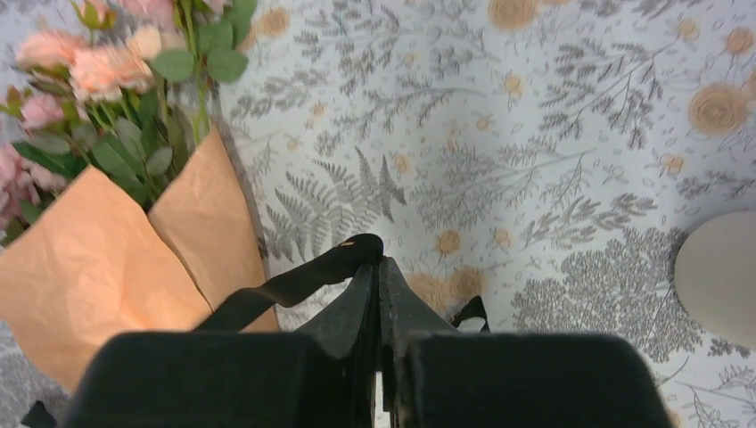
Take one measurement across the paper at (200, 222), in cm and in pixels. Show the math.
Physical size: about 7.4 cm
Edges: (162, 238), (246, 204)
Apparent size = sqrt((246 - 162)^2 + (238 - 204)^2) = 91 px
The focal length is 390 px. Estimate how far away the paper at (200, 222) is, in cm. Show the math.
Depth = focal length * physical size / apparent size = 390 * 7.4 / 91 = 31.7 cm
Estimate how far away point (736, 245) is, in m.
0.268
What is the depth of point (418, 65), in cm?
34.7
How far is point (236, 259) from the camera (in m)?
0.330
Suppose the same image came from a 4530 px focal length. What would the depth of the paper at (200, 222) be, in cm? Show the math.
Depth = focal length * physical size / apparent size = 4530 * 7.4 / 91 = 368.4 cm
